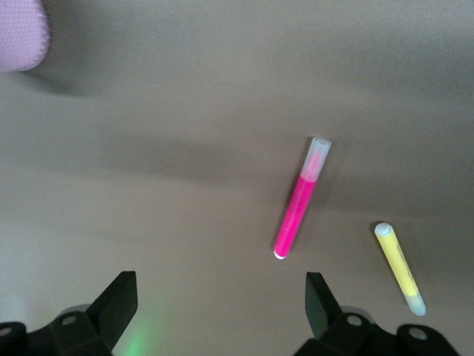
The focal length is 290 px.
<question>Measuring the gap starting at the pink cup at <21, 33> and ending at the gripper, which direction would the ruler point, from the camera's view, right or left?</question>
<answer>Right</answer>
<question>If something is placed just right of the pink marker at <301, 202> in the picture, is it on the side of the pink marker at <301, 202> that faces the pink cup at <21, 33>?</question>
<answer>No</answer>
<question>If the robot must leave behind whichever item appears nearer the bottom of the photo, which of the pink cup at <21, 33> or the pink marker at <301, 202> does it take?</question>
<answer>The pink cup</answer>
